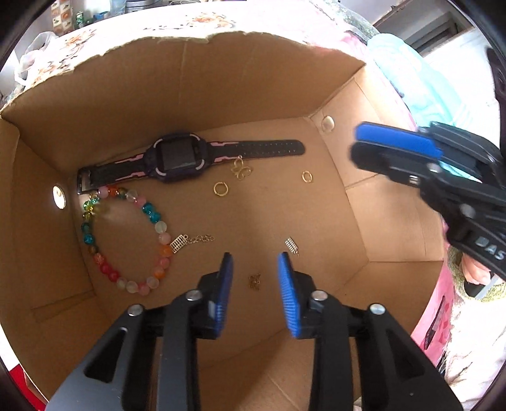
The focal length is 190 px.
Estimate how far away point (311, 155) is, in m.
0.224
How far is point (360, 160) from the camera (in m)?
0.100
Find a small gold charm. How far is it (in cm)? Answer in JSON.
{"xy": [255, 281], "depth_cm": 17.5}
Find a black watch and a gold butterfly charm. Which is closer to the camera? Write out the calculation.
Black watch: pixel (177, 156), depth ~ 15.5 cm
Gold butterfly charm: pixel (241, 169), depth ~ 18.9 cm
Comparison: 15.5 < 18.9
Closer to the camera: black watch
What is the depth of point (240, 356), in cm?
14.8
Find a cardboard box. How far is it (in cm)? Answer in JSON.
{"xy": [373, 221], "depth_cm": 21.3}
